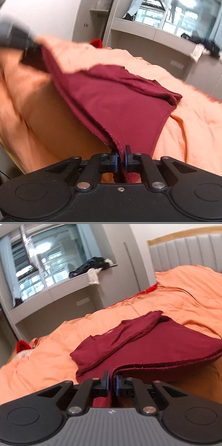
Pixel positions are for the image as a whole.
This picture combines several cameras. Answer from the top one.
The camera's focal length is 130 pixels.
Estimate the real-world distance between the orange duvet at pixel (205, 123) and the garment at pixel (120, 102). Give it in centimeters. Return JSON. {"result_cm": 33.0}
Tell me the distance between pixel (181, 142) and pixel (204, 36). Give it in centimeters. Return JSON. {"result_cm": 275.9}
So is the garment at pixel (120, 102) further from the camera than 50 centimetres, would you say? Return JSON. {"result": false}
